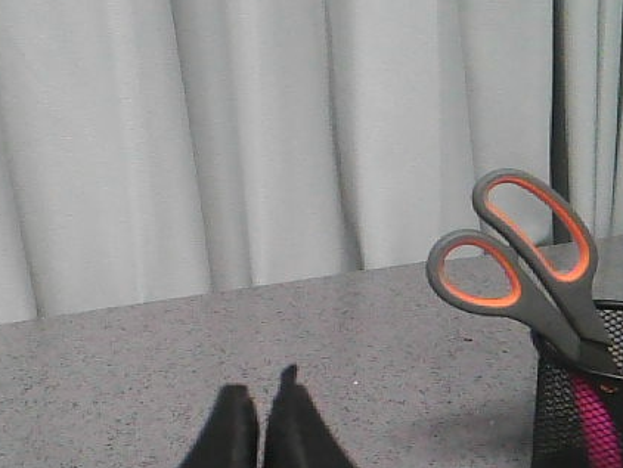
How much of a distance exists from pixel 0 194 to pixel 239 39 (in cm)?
23.9

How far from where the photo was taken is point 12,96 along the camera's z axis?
0.59 meters

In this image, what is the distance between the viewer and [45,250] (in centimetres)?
64.4

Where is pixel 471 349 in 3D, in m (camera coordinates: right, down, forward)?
(0.122, 0.088, 0.571)

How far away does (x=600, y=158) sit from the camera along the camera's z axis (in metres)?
0.79

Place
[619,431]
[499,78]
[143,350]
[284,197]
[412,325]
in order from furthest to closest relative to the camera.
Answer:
[499,78] > [284,197] > [412,325] > [143,350] > [619,431]

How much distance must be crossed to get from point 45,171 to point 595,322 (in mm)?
459

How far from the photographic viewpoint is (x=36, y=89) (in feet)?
1.96

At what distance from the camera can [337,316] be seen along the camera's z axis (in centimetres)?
62.8

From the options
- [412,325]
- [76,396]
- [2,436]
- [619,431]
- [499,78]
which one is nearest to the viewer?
[619,431]

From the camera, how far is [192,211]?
0.65 meters

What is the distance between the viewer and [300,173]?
676 mm

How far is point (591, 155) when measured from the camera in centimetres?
78.1

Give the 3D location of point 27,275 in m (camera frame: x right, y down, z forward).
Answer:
(-0.252, 0.037, 0.632)

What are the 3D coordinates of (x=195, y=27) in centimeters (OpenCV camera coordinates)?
(-10.0, -17.8, 62.3)

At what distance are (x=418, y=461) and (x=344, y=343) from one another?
15.5 centimetres

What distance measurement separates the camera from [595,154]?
785 millimetres

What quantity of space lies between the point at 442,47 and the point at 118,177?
0.31 m

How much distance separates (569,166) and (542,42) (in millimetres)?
136

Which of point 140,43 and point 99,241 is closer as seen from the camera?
point 140,43

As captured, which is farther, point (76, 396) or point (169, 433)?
point (76, 396)

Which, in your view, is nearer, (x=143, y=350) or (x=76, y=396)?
(x=76, y=396)

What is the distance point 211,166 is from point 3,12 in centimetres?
21.5
